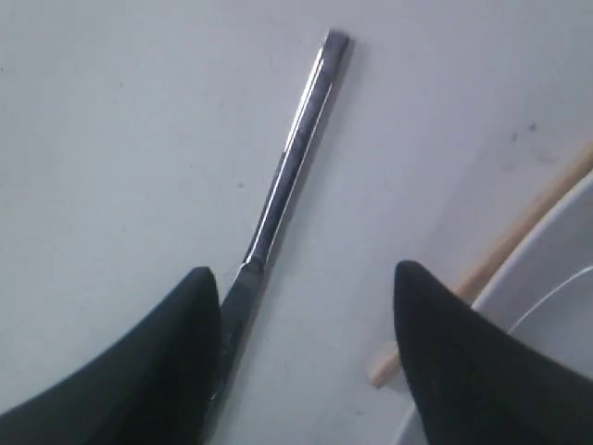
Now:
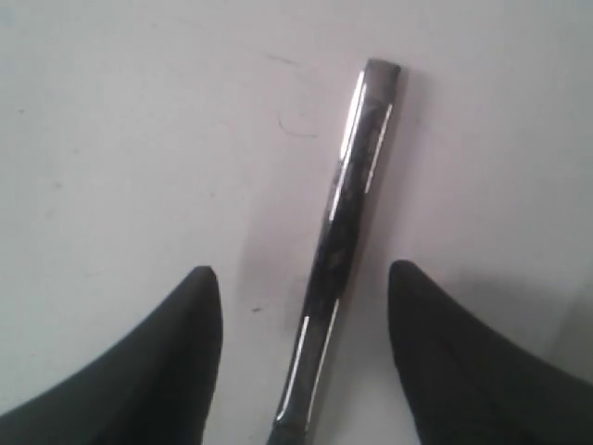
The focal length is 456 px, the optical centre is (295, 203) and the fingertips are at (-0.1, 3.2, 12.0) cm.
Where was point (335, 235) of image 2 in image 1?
[290, 161]
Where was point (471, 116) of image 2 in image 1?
[392, 82]
